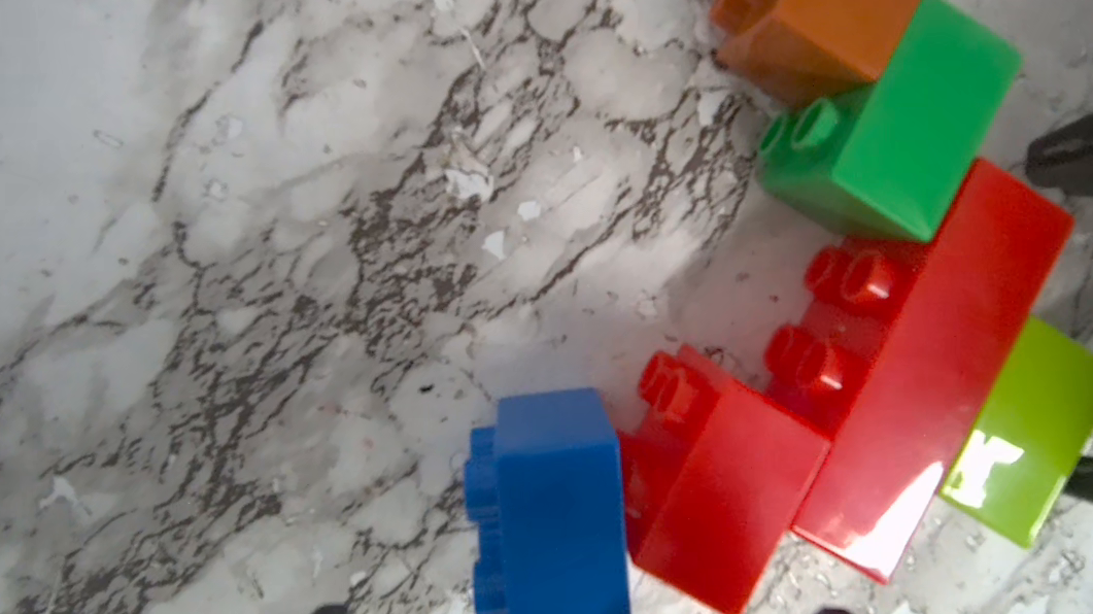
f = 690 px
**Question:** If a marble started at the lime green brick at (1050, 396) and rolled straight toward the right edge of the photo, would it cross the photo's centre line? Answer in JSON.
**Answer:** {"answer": "no"}

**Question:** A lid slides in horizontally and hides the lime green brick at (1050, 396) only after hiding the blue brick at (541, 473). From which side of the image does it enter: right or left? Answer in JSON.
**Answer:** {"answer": "left"}

